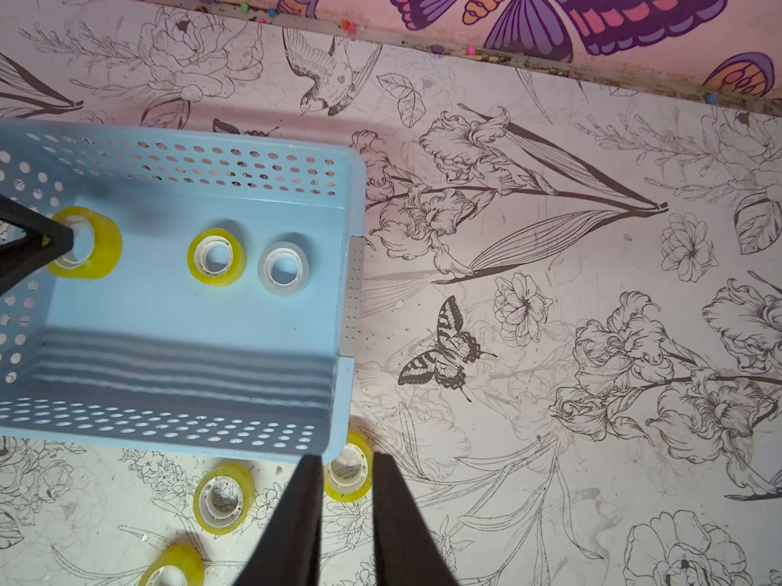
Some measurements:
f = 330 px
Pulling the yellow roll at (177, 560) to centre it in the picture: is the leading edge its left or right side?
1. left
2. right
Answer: 2. right
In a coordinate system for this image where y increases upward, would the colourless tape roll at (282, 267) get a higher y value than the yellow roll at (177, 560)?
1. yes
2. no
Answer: 1. yes
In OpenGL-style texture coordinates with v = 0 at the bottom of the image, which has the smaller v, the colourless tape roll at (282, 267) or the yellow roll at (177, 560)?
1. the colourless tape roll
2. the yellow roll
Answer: 2. the yellow roll
